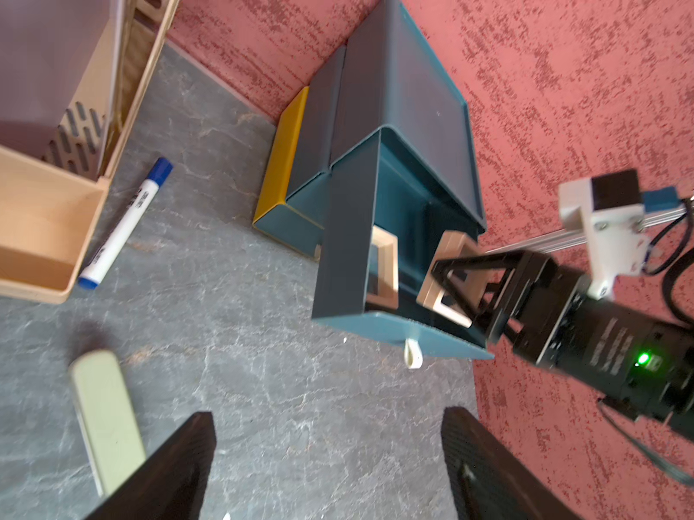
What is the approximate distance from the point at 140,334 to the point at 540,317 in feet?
1.090

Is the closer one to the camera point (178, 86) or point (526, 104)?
point (178, 86)

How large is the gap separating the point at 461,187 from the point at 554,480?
65.6cm

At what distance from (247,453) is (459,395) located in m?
0.516

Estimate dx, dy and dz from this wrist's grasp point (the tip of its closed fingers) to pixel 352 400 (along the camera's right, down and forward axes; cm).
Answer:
(1.3, 14.4, 33.9)

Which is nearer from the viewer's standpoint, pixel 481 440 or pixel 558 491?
pixel 481 440

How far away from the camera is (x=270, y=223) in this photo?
1.202 ft

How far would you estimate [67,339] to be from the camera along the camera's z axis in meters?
0.223

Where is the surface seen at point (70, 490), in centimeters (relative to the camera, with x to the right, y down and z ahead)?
(-20.7, 16.1, 20.6)

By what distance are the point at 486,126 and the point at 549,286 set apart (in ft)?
1.188

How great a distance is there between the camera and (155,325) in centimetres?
27.2

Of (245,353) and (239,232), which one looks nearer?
(245,353)

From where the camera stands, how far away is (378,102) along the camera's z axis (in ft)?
0.843

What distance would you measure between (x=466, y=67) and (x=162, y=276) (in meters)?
0.456

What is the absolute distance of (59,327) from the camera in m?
0.222

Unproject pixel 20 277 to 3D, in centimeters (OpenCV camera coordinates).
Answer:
(-24.8, 1.3, 20.5)

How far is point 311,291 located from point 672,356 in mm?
346

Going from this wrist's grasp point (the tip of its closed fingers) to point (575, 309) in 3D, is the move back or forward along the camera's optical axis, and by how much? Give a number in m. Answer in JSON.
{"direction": "forward", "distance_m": 0.122}

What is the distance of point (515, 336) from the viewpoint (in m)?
0.226

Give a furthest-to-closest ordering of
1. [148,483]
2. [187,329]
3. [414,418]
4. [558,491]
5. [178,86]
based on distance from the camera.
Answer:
[558,491] → [414,418] → [178,86] → [187,329] → [148,483]

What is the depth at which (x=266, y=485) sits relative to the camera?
0.311 metres

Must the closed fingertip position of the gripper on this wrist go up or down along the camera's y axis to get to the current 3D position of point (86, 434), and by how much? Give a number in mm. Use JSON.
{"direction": "down", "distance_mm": 67}

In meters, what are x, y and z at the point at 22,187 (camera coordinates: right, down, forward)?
(-0.224, -0.047, 0.186)

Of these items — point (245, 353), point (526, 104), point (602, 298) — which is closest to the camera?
point (602, 298)

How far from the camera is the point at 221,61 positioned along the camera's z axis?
40.9cm

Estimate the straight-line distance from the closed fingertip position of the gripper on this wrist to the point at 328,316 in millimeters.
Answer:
119

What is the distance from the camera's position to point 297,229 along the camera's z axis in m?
0.371
